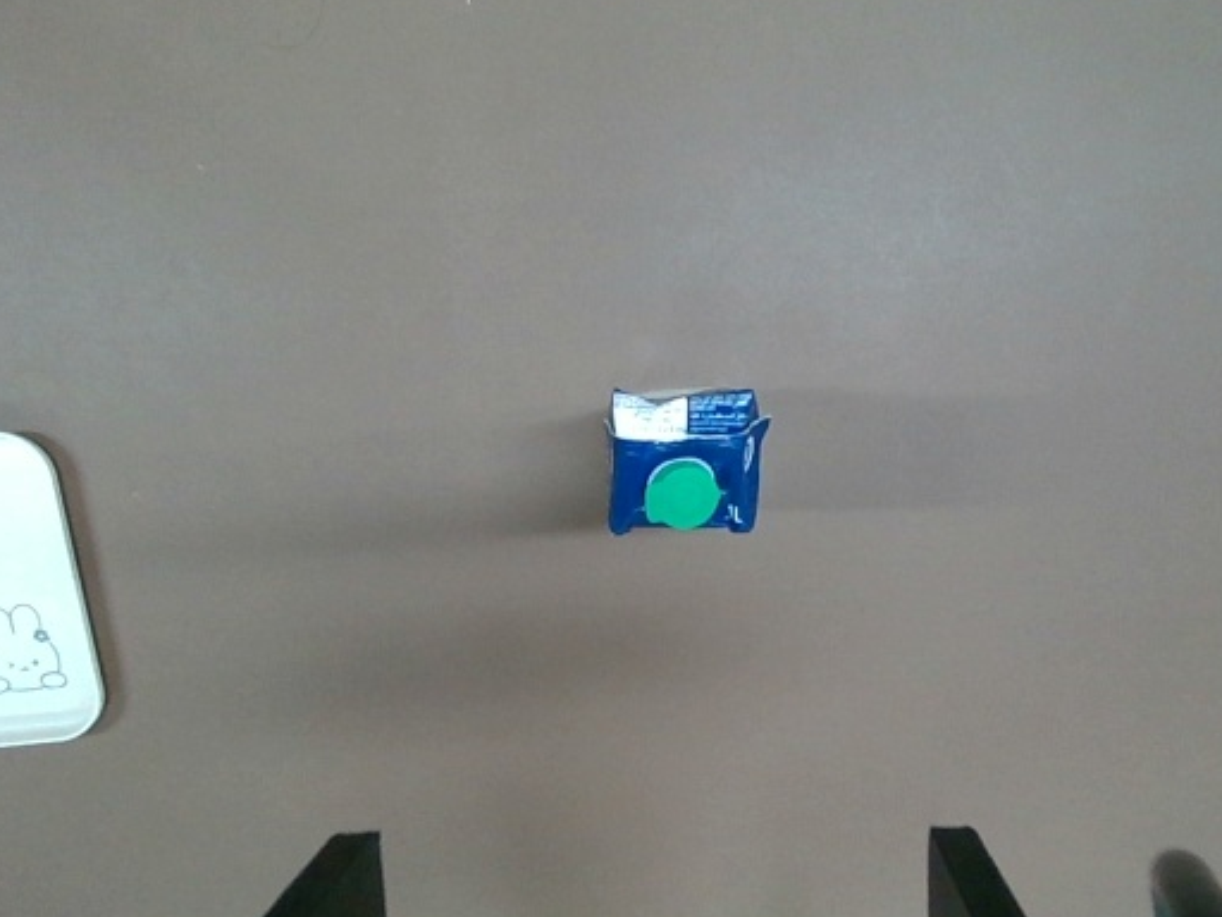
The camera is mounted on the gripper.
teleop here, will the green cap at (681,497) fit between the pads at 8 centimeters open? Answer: Yes.
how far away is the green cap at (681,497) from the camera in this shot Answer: ~42.3 centimeters.
